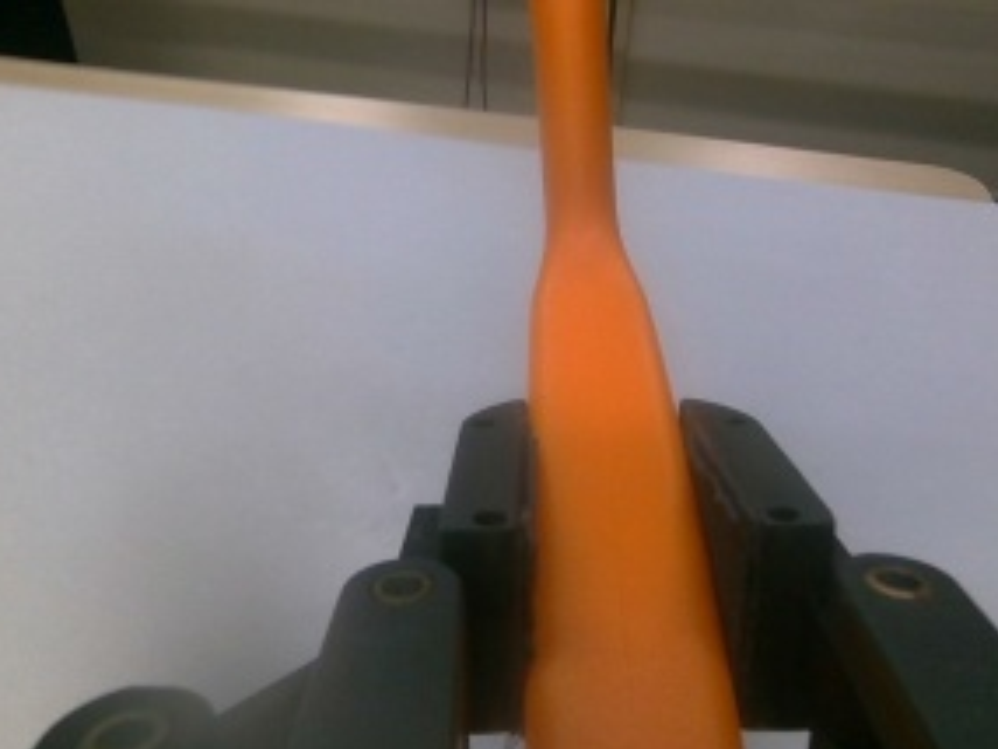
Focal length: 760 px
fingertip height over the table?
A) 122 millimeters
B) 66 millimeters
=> B) 66 millimeters
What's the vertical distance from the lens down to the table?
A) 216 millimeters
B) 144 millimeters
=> B) 144 millimeters
